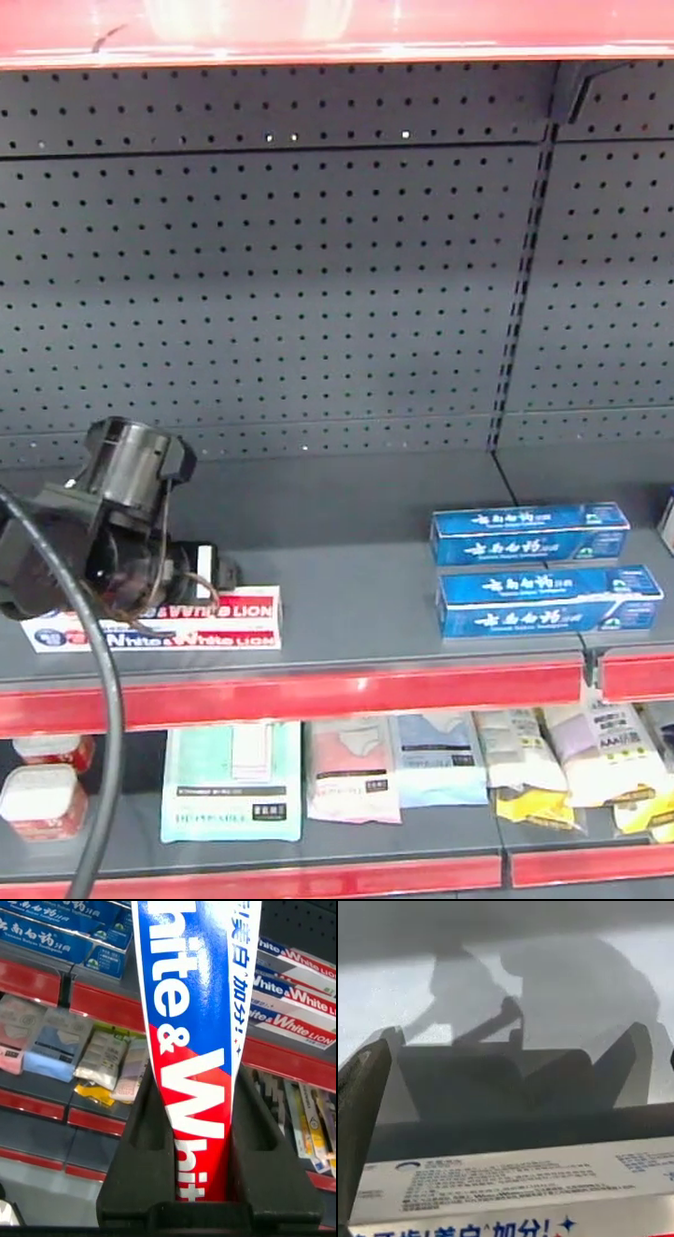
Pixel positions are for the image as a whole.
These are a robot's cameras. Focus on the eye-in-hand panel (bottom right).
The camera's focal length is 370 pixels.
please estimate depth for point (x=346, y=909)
Along the camera's viewing axis, point (x=346, y=909) is 137 millimetres out.
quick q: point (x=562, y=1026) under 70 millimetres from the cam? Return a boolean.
False
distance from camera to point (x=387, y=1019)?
Looking through the camera, point (x=387, y=1019) is about 146 millimetres away.
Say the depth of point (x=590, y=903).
Seen from the camera, point (x=590, y=903) lies at a depth of 142 millimetres.
